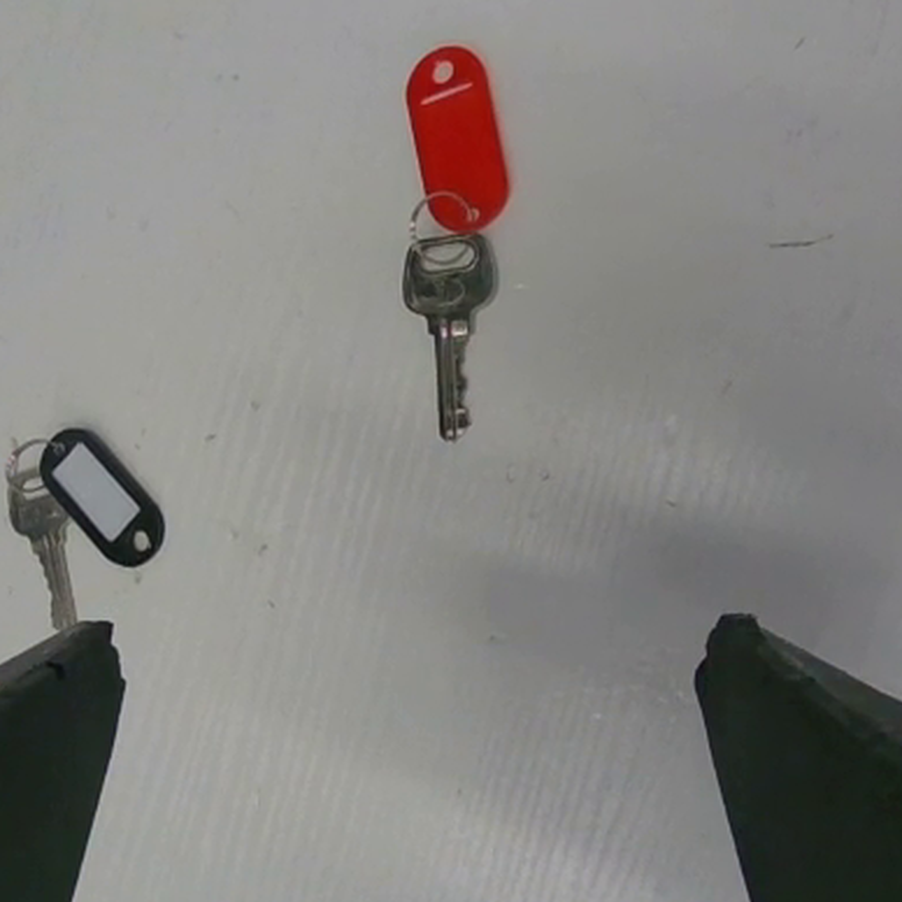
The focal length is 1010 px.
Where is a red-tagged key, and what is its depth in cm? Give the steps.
Position in the image: (454, 119)
Opposite edges: (439, 50), (475, 230)
Apparent size = √((475 - 439)² + (230 - 50)²) = 184 px
Actual size ≈ 4.9 cm
Depth = focal length · actual size / apparent size = 1010 · 4.9 / 184 = 26.9 cm
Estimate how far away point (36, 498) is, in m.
0.306
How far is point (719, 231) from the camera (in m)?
0.237
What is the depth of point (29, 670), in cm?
12.0
